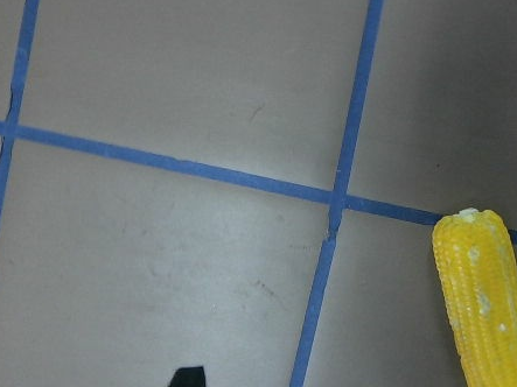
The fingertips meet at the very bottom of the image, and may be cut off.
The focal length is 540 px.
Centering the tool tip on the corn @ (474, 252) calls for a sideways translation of 8.1 cm to the right.
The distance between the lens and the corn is 34.6 cm.
